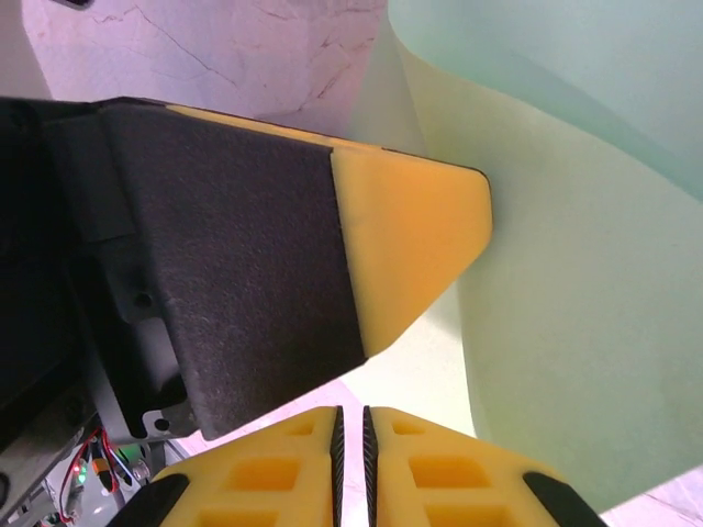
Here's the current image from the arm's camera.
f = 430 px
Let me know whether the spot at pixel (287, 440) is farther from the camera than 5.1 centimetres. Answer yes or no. Yes.
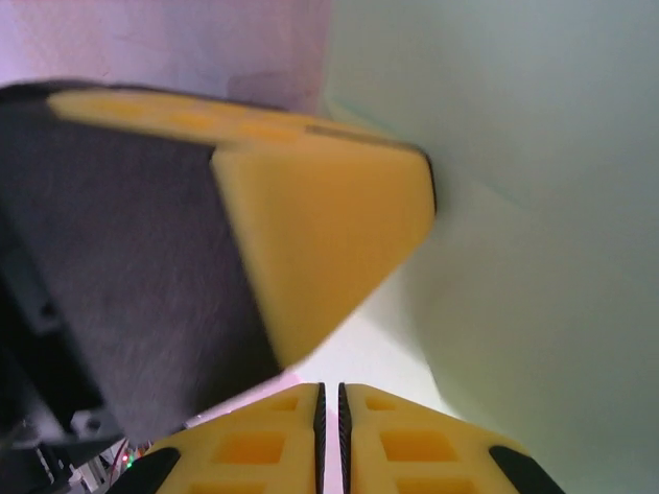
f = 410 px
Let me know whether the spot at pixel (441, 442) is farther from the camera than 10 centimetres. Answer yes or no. No.
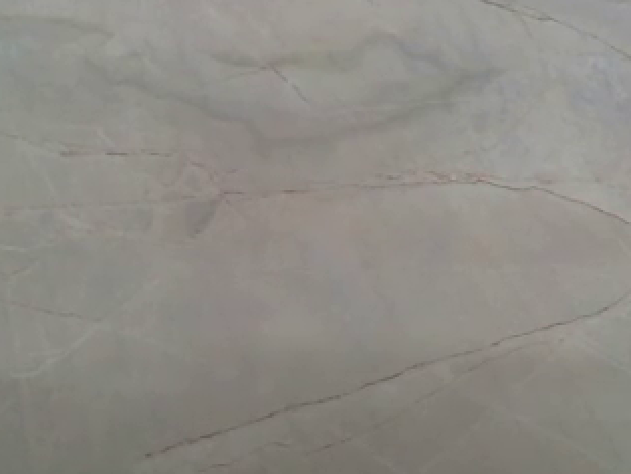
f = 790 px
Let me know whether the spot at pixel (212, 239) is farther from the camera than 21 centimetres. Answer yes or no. No.
